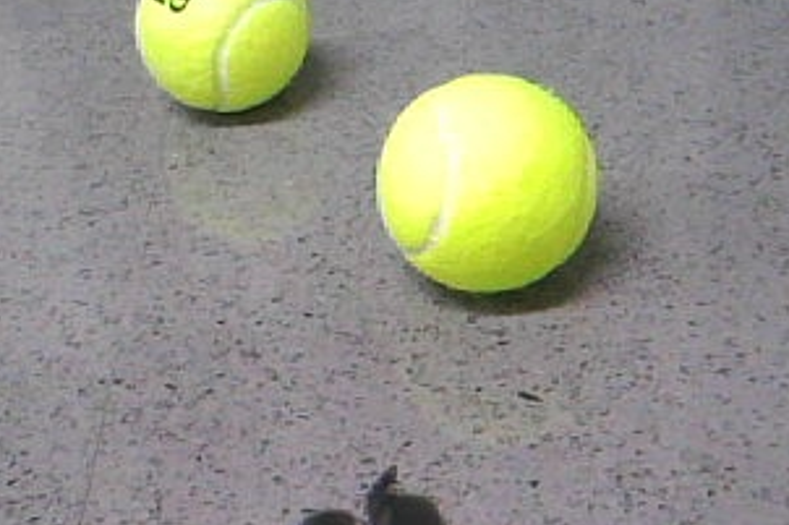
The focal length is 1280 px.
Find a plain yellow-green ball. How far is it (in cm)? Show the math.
Pixel: (487, 163)
Edges: (377, 182), (596, 182)
Apparent size = 596 − 377 = 219 px
Physical size ≈ 6.5 cm
Depth = focal length × physical size / apparent size = 1280 × 6.5 / 219 = 38.0 cm
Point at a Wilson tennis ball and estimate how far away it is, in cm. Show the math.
Pixel: (225, 11)
Edges: (137, 24), (309, 24)
Apparent size = 309 − 137 = 172 px
Physical size ≈ 6.6 cm
Depth = focal length × physical size / apparent size = 1280 × 6.6 / 172 = 49.1 cm
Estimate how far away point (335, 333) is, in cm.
39.3
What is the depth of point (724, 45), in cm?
51.9
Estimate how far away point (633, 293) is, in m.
0.39
